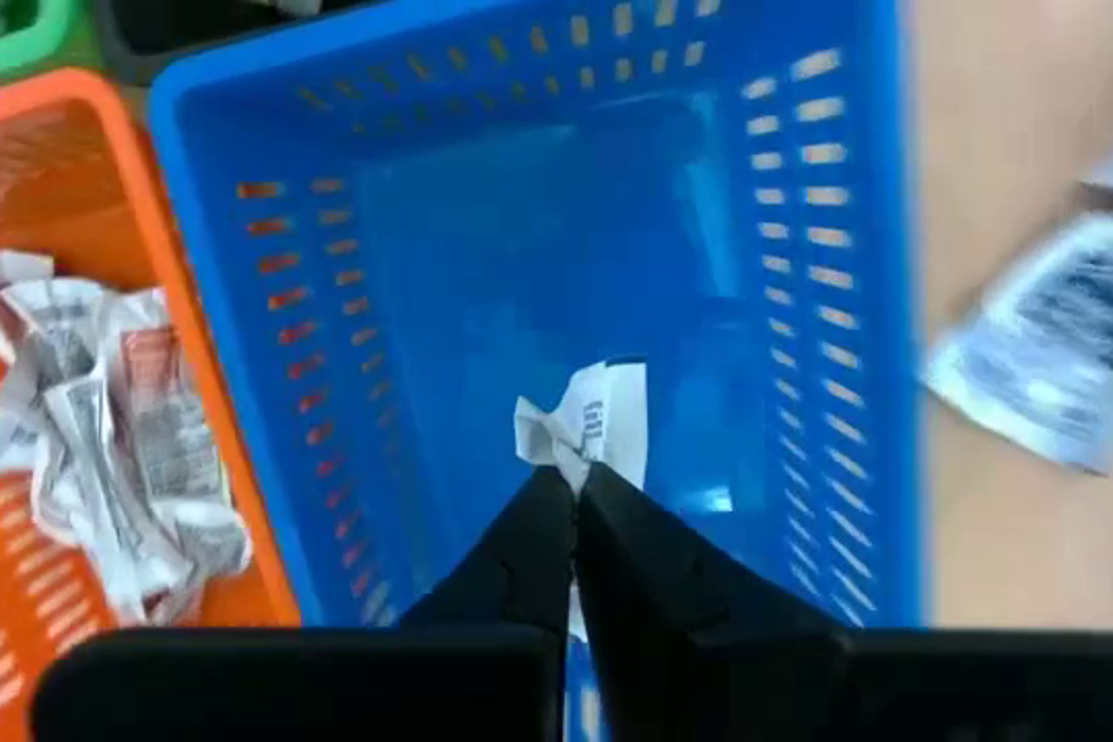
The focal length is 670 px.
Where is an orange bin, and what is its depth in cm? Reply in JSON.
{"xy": [7, 172], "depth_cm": 13.4}
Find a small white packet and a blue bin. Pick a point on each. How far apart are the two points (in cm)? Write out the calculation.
Small white packet: at (1037, 367), depth ≈ 14.8 cm
Blue bin: at (510, 188), depth ≈ 15.5 cm
Gap in the image plane ≈ 12.5 cm
Depth gap = 15.5 - 14.8 = 0.7 cm
Total distance = √(gap in the image plane² + depth gap²) = √(12.5² + 0.7²) = 12.5 cm
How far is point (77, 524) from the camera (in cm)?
17.6
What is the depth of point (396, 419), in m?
0.167
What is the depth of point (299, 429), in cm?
13.1
